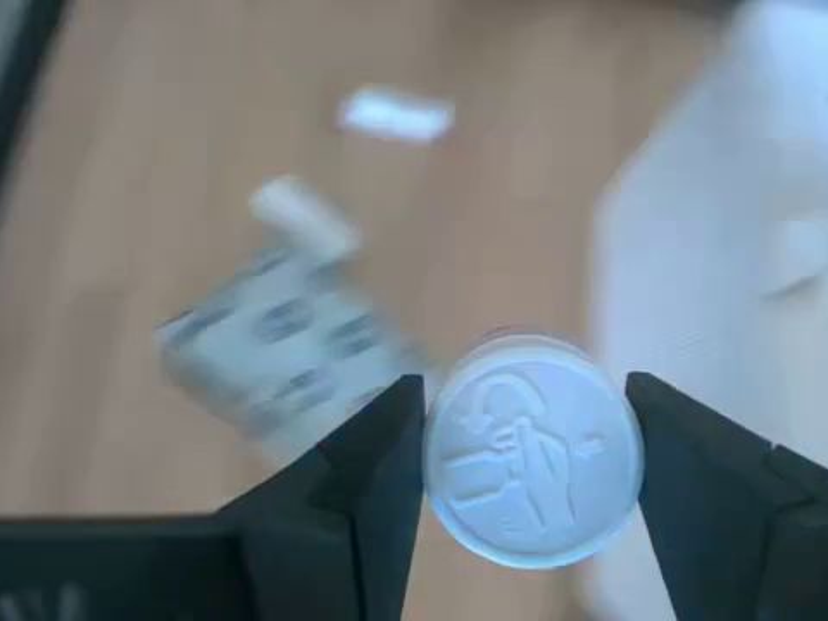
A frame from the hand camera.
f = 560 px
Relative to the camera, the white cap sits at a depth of 8.9 centimetres.
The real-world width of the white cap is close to 3.4 centimetres.
